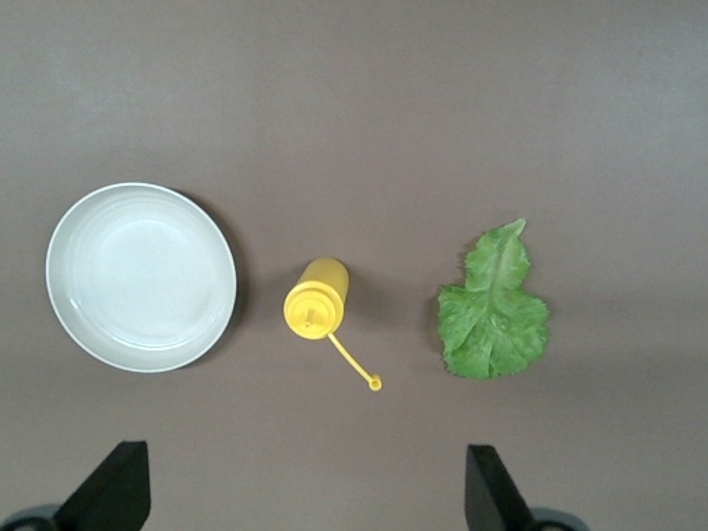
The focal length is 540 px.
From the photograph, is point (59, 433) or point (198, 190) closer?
point (198, 190)

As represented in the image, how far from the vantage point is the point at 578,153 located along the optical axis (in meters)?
0.537

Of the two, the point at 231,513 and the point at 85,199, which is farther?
the point at 231,513

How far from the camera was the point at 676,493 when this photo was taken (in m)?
0.597

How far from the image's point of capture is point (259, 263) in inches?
22.30

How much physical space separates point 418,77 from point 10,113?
419 mm

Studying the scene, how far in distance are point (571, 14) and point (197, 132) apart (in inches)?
15.10

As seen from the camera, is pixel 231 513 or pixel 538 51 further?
pixel 231 513

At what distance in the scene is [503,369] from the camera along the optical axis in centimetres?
56.3

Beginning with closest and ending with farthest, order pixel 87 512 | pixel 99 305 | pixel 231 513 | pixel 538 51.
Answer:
pixel 87 512, pixel 538 51, pixel 99 305, pixel 231 513

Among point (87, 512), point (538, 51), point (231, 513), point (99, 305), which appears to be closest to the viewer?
point (87, 512)

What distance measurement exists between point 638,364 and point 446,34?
1.294 ft

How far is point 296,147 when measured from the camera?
1.786 ft

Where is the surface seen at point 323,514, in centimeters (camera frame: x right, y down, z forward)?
(-3.5, 28.4, 61.5)

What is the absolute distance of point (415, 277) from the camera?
564 millimetres

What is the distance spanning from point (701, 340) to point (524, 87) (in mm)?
323

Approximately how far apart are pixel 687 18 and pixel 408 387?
456mm

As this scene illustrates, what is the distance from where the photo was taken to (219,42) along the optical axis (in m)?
0.529

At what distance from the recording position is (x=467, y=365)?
1.828 ft

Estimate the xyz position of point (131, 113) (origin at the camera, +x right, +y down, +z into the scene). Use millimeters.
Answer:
(-226, -154, 543)

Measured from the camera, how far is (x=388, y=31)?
52.2cm

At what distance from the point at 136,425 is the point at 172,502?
0.330 feet

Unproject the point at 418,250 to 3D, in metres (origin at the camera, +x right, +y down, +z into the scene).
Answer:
(0.066, -0.015, 0.559)
